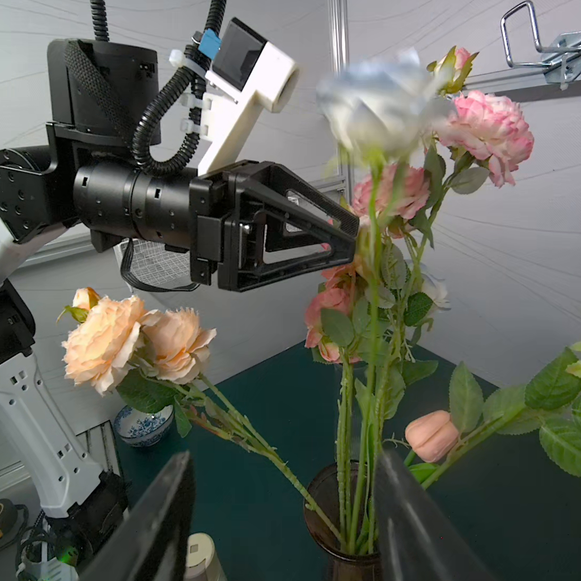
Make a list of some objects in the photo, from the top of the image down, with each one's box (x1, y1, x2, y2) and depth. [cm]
pink rose: [438, 91, 534, 187], 25.3 cm
pink rose: [351, 164, 430, 226], 28.7 cm
peach rose: [72, 288, 100, 311], 30.3 cm
peach rose: [62, 296, 146, 395], 24.7 cm
peach rose: [142, 309, 217, 385], 29.5 cm
blue and white bowl: [113, 406, 174, 447], 74.8 cm
pink rose: [405, 410, 460, 463], 30.1 cm

